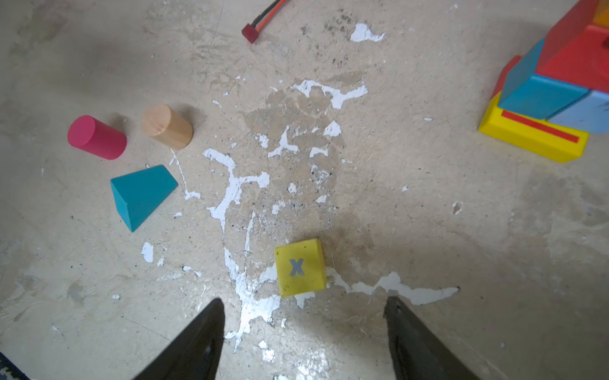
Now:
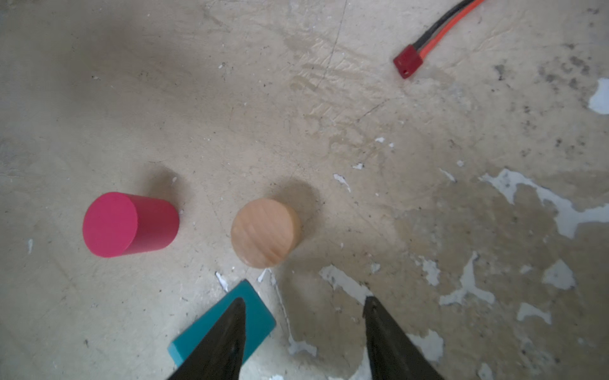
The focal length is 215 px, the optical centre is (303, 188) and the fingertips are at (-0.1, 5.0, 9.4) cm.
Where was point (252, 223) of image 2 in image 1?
[150, 115]
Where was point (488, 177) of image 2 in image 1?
[295, 85]
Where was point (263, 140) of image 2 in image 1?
[174, 90]
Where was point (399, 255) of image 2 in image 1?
[247, 135]
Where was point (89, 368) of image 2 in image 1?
[73, 231]
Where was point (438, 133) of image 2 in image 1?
[269, 68]
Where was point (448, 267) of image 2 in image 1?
[273, 136]
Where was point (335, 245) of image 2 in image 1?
[212, 137]
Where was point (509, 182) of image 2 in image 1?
[307, 86]
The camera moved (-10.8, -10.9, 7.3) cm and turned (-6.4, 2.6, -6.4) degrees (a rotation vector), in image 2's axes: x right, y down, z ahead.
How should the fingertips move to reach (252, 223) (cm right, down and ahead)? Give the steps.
Same point in image 1: (150, 115)
Lens distortion: small
With the camera's turn undone = (150, 115) rotated by (6.4, -2.6, 6.4) degrees = (138, 65)
Shift in y = 65 - 223 = -158 px
Pixels from centre = 65 - 188 = -123 px
Depth = (focal length × move down - pixels from centre × move ahead) / shift = (215 × (-10.9) - (-123) × 7.3) / (-158) = (-2343.5 - (-897.9)) / (-158) = -1445.6 / (-158) = 9.1 cm
Right of the camera = (x - centre x) × depth / focal length = (252 - 303) × 9.1 / 215 = -2.2 cm
Down from the camera = (y - centre y) × depth / focal length = (223 - 188) × 9.1 / 215 = 1.5 cm
From the fingertips = (right, down, depth) - fingertips = (-2.2, 1.5, 9.1) - (-0.1, 5.0, 9.4) = (-2.1, -3.5, -0.3) cm
Is that point where the fingertips would close? no
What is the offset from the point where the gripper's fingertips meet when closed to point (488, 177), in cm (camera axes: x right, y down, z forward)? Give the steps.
Same point in image 1: (295, 85)
Lens distortion: small
With the camera's turn undone = (295, 85) rotated by (6.4, -2.6, 6.4) degrees = (298, 53)
Shift in x = 298 - 488 = -190 px
Pixels from centre = 298 - 303 = -5 px
Depth = (focal length × move right - pixels from centre × move ahead) / shift = (215 × (-10.8) - (-5) × 7.3) / (-190) = (-2322 - (-36.5)) / (-190) = -2285.5 / (-190) = 12.0 cm
Right of the camera = (x - centre x) × depth / focal length = (488 - 303) × 12.0 / 215 = 10.3 cm
Down from the camera = (y - centre y) × depth / focal length = (177 - 188) × 12.0 / 215 = -0.6 cm
From the fingertips = (right, down, depth) - fingertips = (10.3, -0.6, 12.0) - (-0.1, 5.0, 9.4) = (10.4, -5.6, 2.6) cm
Is that point where the fingertips would close? no
